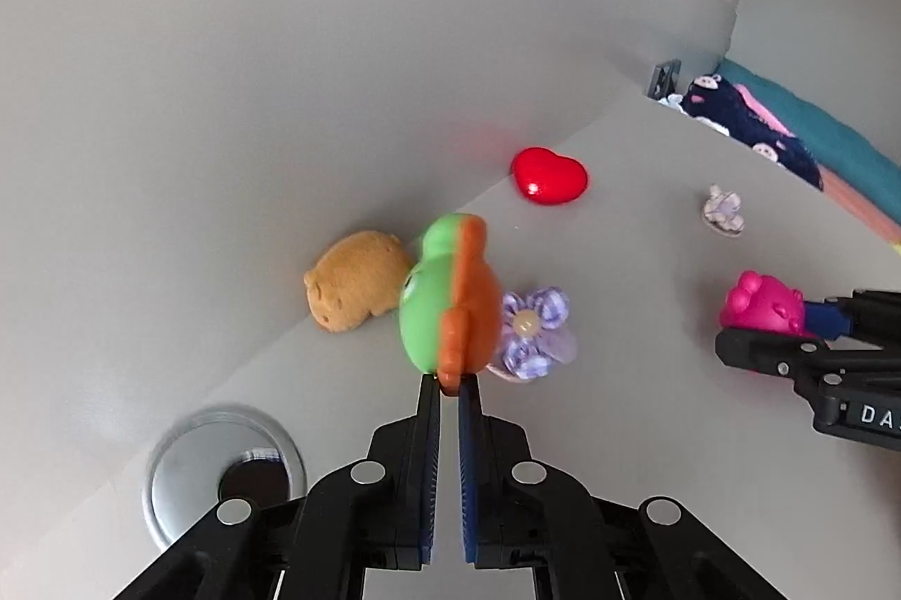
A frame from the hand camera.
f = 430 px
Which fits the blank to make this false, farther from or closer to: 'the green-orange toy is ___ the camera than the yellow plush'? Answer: farther from
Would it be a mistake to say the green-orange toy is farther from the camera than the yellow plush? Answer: yes
